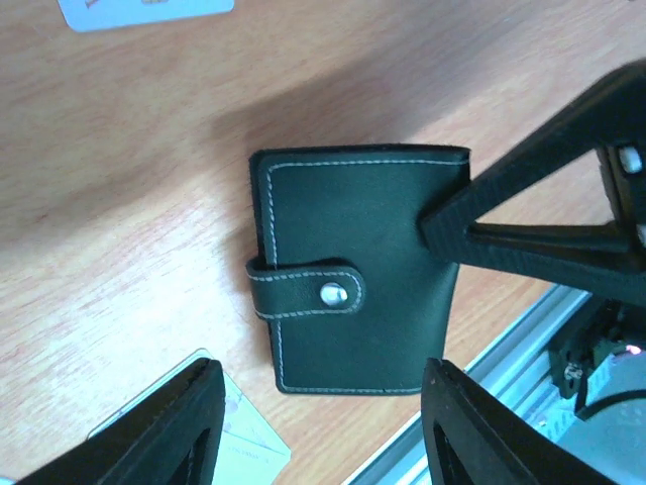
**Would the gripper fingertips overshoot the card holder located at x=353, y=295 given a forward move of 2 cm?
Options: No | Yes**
No

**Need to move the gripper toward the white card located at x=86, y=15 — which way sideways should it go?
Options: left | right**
left

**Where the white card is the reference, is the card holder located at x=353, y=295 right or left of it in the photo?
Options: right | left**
right

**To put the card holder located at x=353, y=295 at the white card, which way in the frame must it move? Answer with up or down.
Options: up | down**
up

